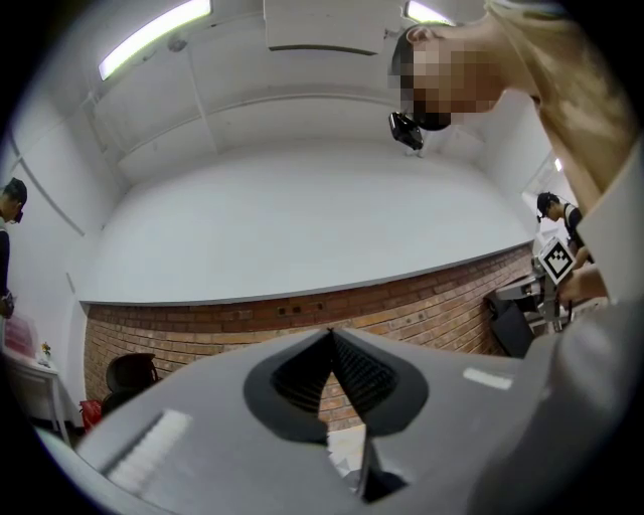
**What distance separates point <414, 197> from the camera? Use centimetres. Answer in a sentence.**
It's 100.4 cm away.

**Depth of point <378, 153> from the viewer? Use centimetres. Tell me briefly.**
Approximately 133.4 cm.

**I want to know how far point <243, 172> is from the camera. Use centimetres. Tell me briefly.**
Looks like 108.3 cm.

